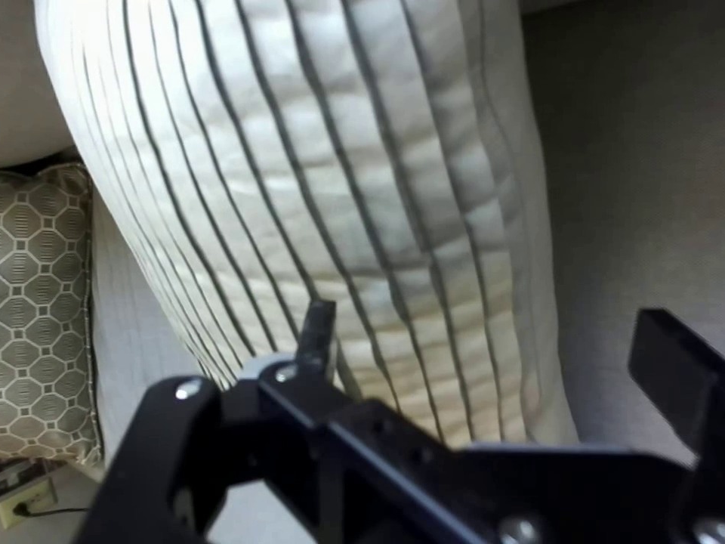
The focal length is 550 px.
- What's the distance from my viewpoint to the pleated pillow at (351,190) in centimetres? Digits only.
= 17.7
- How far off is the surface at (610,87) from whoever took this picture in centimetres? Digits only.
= 30.4
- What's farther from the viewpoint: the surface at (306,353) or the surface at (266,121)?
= surface at (266,121)
